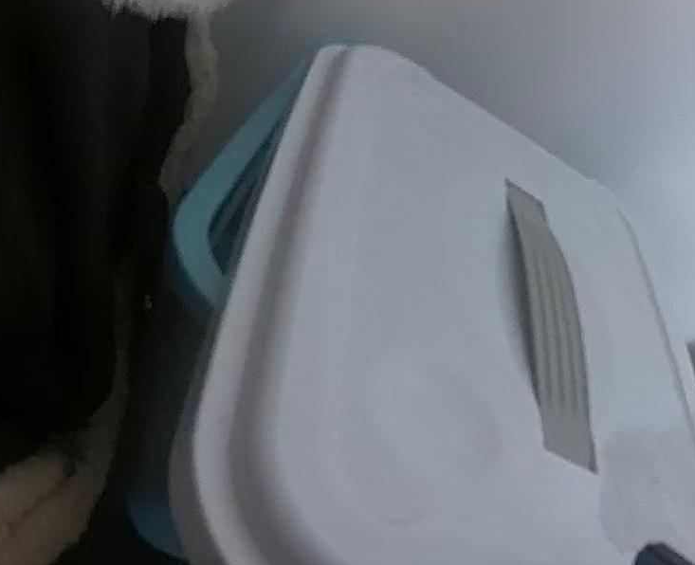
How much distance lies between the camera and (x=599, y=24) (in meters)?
0.527

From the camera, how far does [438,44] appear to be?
55.8 cm

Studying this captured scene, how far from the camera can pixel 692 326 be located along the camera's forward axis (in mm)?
671

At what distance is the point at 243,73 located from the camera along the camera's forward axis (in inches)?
23.13

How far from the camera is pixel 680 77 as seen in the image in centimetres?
53.8
